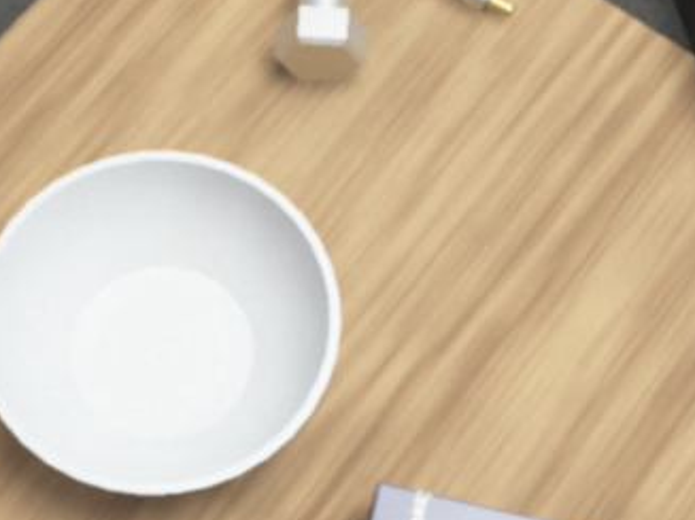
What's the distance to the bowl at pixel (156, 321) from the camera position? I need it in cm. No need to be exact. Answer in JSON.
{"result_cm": 53}
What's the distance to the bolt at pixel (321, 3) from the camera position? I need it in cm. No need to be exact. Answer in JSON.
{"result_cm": 57}
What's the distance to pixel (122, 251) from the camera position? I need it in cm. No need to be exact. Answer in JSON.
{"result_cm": 54}
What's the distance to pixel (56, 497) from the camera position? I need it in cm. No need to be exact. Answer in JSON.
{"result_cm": 51}
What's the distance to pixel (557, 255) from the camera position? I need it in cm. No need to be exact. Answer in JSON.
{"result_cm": 56}
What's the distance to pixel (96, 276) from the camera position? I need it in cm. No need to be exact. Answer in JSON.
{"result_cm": 53}
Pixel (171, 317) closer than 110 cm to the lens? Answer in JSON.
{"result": true}
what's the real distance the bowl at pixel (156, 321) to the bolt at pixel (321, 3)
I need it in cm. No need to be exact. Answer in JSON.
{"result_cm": 14}
